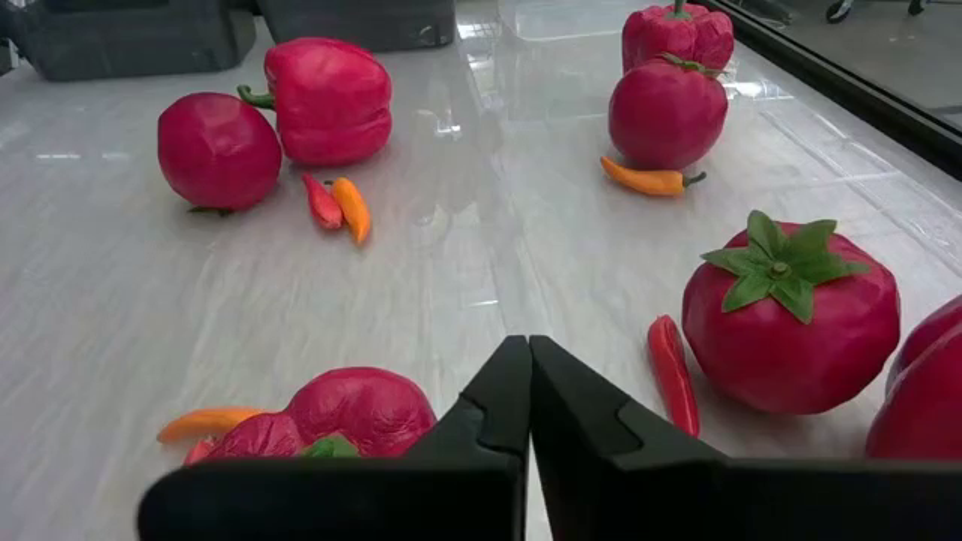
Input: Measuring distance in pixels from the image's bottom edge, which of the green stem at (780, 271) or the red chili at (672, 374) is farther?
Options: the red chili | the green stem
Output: the green stem
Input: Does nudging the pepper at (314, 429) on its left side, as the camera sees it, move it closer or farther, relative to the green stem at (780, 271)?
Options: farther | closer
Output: closer
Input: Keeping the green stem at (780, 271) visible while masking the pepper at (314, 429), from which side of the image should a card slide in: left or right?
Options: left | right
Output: left
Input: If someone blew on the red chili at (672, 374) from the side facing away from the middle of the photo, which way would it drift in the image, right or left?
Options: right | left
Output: left
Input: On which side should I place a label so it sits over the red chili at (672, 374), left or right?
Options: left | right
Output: right
